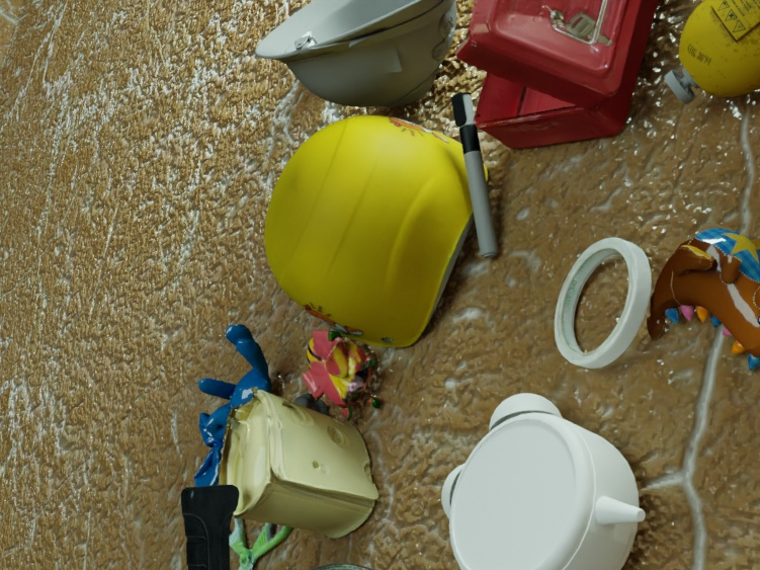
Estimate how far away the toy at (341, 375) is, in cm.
86.2
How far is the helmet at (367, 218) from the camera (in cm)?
85.1
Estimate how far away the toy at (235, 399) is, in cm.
97.5
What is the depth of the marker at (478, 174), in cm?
78.2
